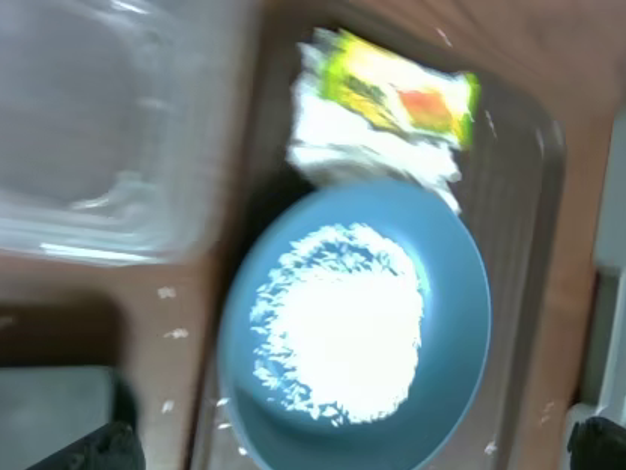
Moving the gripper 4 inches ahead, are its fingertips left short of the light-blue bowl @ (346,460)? yes
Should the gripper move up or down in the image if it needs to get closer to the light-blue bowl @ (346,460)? down
